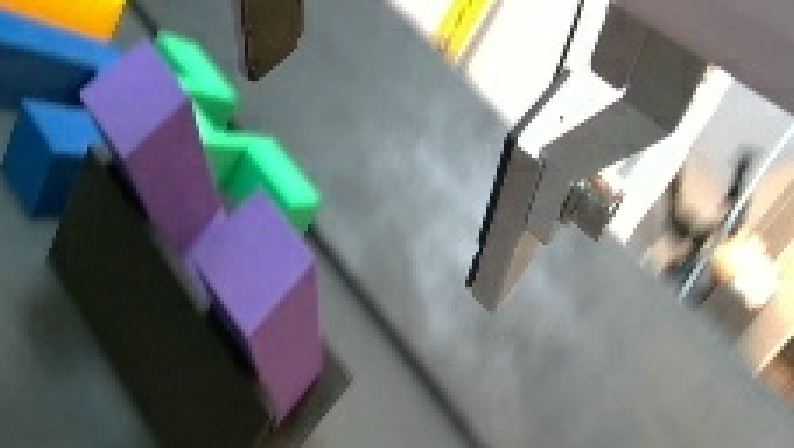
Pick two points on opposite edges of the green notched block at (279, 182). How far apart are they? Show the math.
True size ≈ 6.5 cm
Edge pixels: (238, 162), (319, 202)
Apparent size = √((319 − 238)² + (202 − 162)²) = 90 px
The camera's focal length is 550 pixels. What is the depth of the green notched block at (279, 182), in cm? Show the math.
Distance from the camera = focal length × true size ÷ apparent size = 550 × 6.5 ÷ 90 = 39.7 cm
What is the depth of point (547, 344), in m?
0.42
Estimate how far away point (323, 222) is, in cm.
45.4
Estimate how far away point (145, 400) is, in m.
0.22
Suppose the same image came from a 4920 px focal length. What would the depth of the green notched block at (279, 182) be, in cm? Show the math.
Distance from the camera = focal length × true size ÷ apparent size = 4920 × 6.5 ÷ 90 = 355.3 cm
